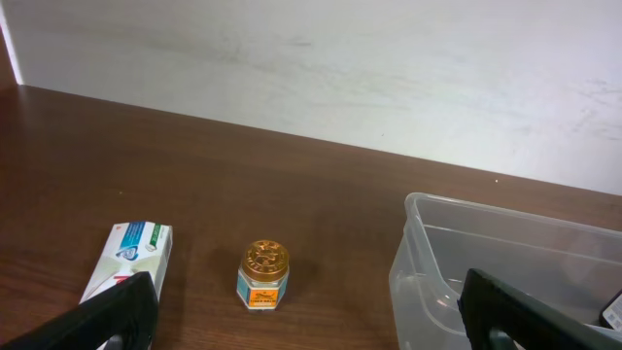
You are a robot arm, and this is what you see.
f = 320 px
Question: In this image, is the box at (554, 257) less than 60 centimeters from the tips of the fingers?
Answer: yep

Question: teleop check: sideways distance from claw to the small gold-lidded jar in centimeters? Number only. Positive means left.
Answer: 3.8

Question: what is distance of the small gold-lidded jar to the camera
Answer in centimeters. Number only.
Answer: 25.5

